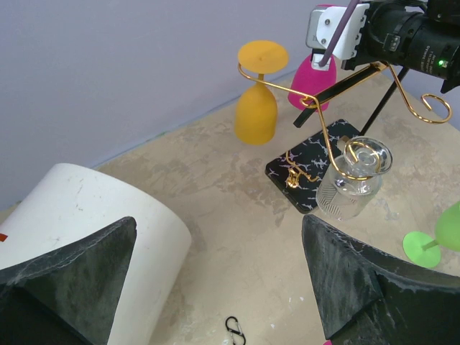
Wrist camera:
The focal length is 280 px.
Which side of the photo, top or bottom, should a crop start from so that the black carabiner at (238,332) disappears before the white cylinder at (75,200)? bottom
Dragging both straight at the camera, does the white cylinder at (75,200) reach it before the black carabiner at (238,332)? yes
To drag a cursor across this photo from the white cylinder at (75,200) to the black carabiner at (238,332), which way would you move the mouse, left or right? right
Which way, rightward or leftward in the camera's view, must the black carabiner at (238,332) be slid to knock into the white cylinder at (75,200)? leftward
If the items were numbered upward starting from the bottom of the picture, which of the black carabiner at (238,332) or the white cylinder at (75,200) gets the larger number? the white cylinder
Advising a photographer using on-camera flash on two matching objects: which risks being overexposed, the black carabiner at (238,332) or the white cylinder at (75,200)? the white cylinder
